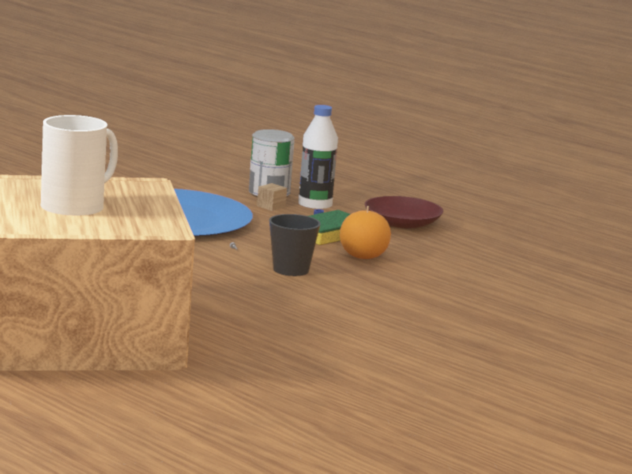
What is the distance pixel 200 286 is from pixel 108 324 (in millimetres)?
367

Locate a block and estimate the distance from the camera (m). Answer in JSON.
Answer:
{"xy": [272, 197], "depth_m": 2.898}

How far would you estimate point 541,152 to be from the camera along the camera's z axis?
11.314 ft

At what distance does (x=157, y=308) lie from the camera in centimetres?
216.0

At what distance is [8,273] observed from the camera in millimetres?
2106

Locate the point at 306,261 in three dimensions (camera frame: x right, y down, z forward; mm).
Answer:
(-15, 37, 2581)

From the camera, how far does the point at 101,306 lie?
214.4 cm

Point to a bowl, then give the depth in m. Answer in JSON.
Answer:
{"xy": [404, 211], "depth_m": 2.936}

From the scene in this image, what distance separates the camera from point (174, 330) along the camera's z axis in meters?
2.174

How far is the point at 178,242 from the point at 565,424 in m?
0.538

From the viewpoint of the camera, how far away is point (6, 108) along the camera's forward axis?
344.4 centimetres

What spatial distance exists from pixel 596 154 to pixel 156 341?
1539 millimetres

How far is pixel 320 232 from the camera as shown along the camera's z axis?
2.733m

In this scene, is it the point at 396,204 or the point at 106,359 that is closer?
the point at 106,359

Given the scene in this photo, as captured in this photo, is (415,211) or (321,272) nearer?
(321,272)

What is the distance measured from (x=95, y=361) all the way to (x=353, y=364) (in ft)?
1.131

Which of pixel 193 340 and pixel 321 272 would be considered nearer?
pixel 193 340

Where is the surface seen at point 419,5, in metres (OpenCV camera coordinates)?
(0.310, -0.692, 5.047)

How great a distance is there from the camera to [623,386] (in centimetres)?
225.8
